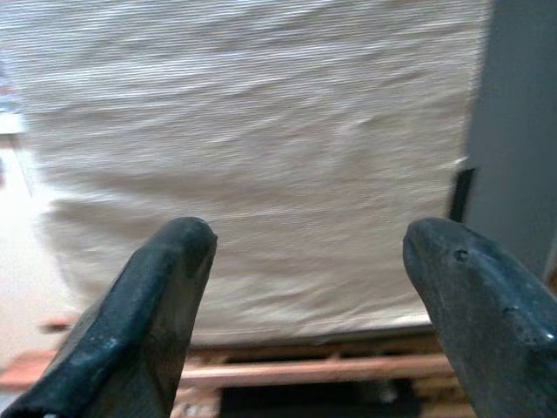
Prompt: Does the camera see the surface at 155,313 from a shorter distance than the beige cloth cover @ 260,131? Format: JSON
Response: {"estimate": true}

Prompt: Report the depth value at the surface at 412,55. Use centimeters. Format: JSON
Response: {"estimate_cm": 24.0}

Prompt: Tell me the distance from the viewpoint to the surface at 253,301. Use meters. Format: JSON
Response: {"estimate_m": 0.320}

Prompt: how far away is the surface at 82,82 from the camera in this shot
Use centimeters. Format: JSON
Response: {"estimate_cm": 25.2}

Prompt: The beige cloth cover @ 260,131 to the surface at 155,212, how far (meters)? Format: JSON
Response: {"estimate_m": 0.110}

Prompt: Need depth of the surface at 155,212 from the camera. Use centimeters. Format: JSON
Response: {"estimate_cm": 28.6}

